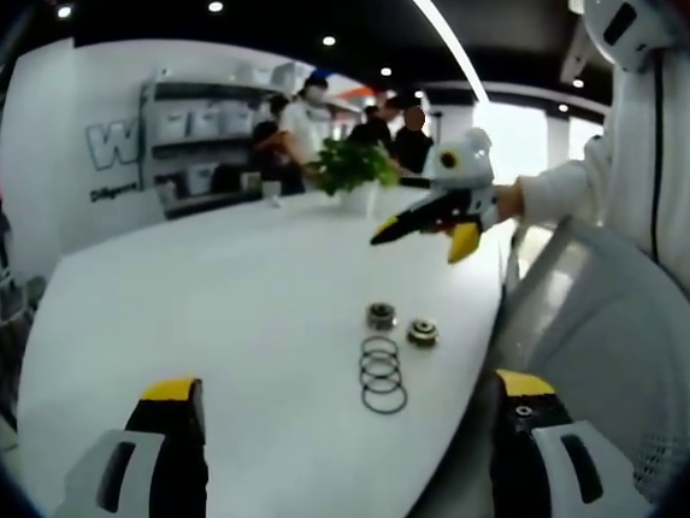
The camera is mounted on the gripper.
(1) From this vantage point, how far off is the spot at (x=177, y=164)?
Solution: 2.019 m
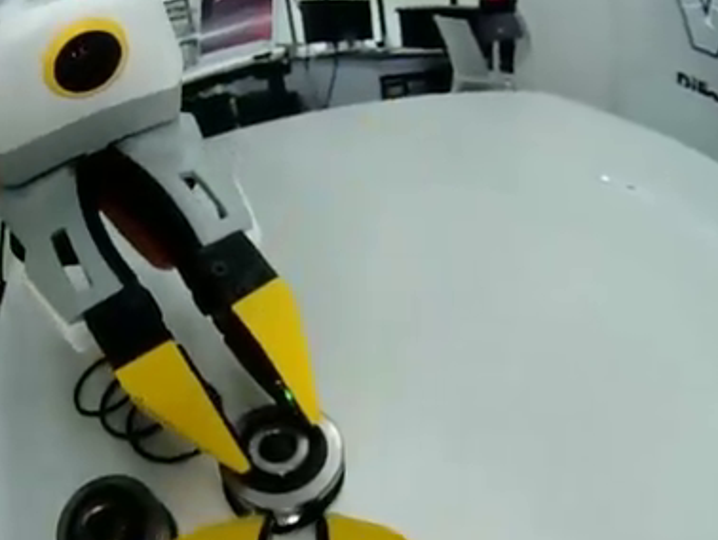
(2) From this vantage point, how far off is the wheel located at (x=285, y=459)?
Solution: 0.113 m
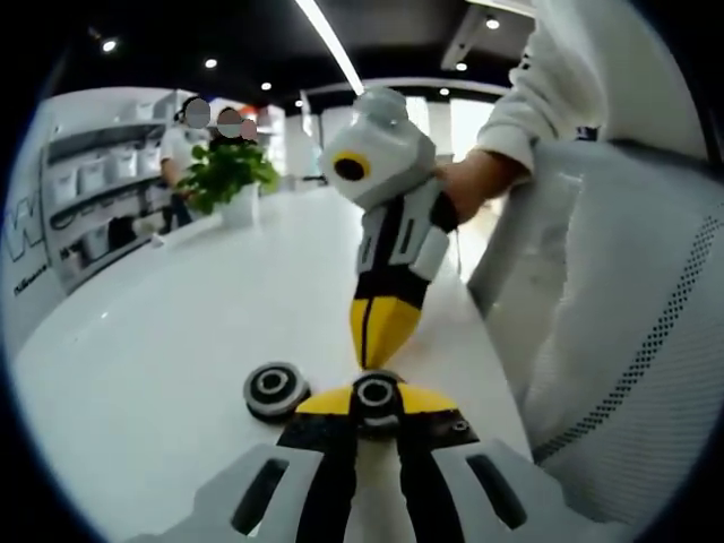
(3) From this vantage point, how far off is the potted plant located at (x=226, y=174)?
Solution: 0.587 m
